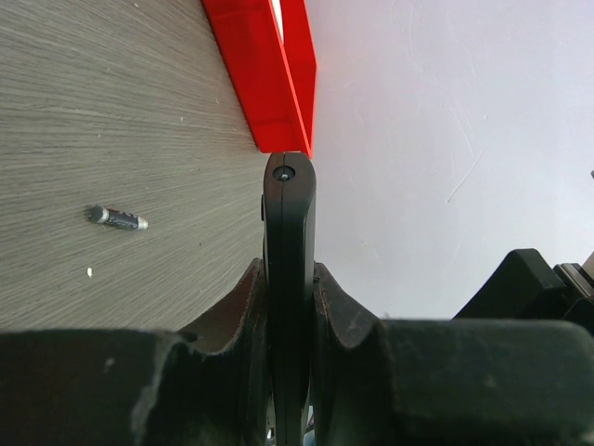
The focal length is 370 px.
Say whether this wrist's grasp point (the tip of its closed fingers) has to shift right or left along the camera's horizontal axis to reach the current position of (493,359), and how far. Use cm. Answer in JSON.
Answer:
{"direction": "right", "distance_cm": 2.1}

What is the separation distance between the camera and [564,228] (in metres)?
0.67

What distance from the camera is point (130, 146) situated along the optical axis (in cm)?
25.3

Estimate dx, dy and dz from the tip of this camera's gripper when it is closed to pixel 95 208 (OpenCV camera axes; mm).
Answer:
(-114, -28, 60)

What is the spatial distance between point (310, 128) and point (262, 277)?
1.586 ft

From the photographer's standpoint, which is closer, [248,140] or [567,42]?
[248,140]

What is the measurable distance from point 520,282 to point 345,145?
2.024 ft

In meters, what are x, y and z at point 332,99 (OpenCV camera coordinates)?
(0.068, -0.245, 0.714)

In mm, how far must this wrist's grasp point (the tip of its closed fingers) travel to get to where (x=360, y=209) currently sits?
612

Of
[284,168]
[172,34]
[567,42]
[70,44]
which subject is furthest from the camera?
[567,42]

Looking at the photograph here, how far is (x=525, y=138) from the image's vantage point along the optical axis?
2.161 ft

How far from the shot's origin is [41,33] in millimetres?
189

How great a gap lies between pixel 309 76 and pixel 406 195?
294 millimetres

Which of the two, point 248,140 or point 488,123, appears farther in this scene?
point 488,123

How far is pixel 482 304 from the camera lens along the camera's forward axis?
0.495ft

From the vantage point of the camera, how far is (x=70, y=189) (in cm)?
19.8

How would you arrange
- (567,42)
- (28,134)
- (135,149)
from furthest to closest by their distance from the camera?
(567,42) → (135,149) → (28,134)

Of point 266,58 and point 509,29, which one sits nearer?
point 266,58

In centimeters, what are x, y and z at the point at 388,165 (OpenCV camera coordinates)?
(17.8, -11.6, 71.7)

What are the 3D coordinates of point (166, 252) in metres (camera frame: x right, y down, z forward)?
(-0.103, 0.021, 0.284)

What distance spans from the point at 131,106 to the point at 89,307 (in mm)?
141

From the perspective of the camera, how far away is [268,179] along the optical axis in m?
0.09

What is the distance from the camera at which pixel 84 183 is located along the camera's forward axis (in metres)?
0.21

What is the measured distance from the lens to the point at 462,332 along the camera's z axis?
0.114 ft

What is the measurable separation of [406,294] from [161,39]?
0.64m

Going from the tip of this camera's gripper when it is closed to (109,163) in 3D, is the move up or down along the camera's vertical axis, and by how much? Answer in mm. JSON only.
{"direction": "up", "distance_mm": 58}

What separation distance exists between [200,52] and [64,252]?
0.898 ft
